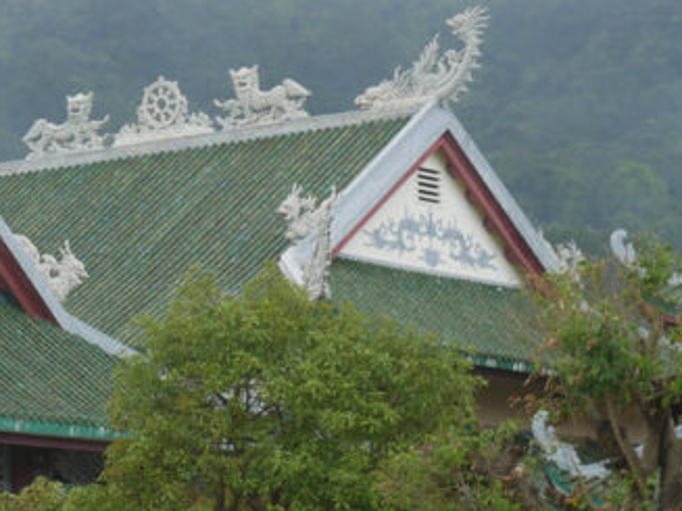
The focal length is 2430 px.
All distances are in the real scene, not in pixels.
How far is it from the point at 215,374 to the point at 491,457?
21.2 feet

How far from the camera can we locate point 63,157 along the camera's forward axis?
50.1 meters

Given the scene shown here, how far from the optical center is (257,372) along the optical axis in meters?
23.3

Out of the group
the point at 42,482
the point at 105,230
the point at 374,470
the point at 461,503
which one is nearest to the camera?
the point at 461,503

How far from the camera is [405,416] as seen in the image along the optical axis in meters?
23.7

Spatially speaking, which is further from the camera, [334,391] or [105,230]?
[105,230]

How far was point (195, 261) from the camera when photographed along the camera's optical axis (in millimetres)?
43841

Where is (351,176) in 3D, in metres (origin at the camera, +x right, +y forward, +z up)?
(0.19, 45.13, 1.46)

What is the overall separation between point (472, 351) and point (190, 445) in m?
18.9

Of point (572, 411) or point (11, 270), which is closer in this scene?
point (572, 411)

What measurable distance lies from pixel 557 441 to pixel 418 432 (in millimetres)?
19785

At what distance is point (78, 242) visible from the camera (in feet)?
151

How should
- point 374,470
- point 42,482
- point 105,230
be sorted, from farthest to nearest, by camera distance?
point 105,230
point 42,482
point 374,470

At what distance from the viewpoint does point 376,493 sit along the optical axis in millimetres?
22261

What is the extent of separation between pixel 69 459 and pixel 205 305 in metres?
13.0

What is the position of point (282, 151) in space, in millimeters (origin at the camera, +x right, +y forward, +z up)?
(-1135, 47423, 2028)

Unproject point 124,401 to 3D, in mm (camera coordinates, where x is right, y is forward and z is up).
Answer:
(-2123, 23794, -1435)

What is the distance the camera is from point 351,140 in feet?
152

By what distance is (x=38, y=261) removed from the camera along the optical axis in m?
39.5

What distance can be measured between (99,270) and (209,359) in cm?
2141

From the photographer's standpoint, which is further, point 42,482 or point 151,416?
point 42,482

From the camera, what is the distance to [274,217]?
44.7 metres

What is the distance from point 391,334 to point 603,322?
7.21m
